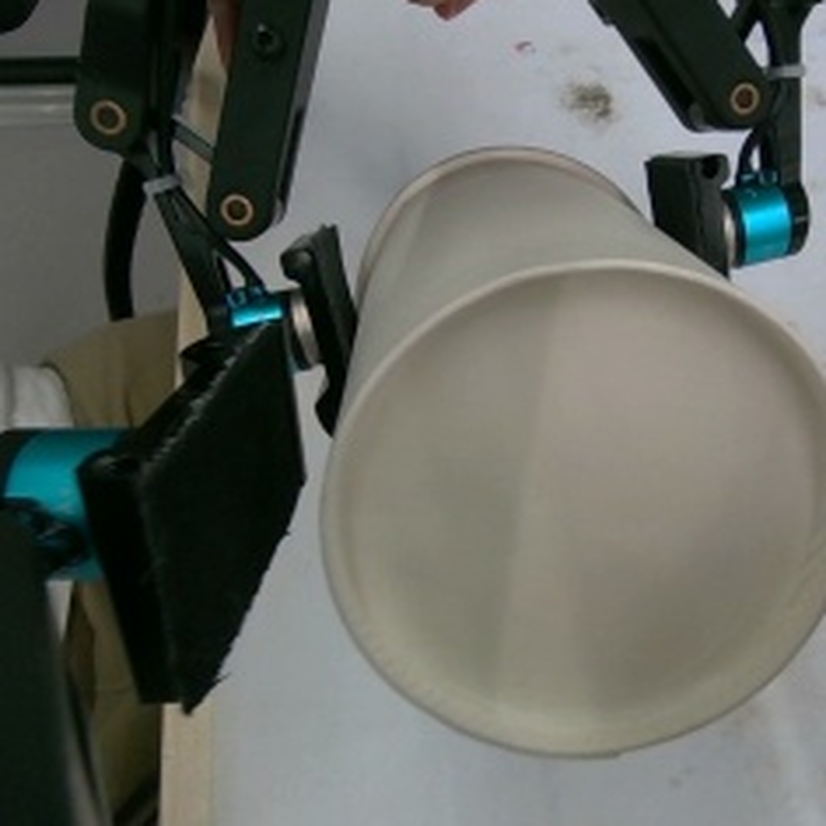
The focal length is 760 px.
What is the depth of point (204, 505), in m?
0.08
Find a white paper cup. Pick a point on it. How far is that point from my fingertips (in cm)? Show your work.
Where the fingertips would meet: pixel (570, 449), depth ≈ 11.2 cm
White paper cup: pixel (600, 607), depth ≈ 8.8 cm
Forward = object depth − fingertip depth = 8.8 − 11.2 = -2.4 cm
Right of the fingertips ≈ 0.2 cm
Down from the fingertips ≈ 1.7 cm
Total distance = √(forward² + right² + down²) = √((-2.4)² + 0.2² + 1.7²) = 2.9 cm
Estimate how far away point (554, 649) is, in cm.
8.9
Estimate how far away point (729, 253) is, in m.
0.14
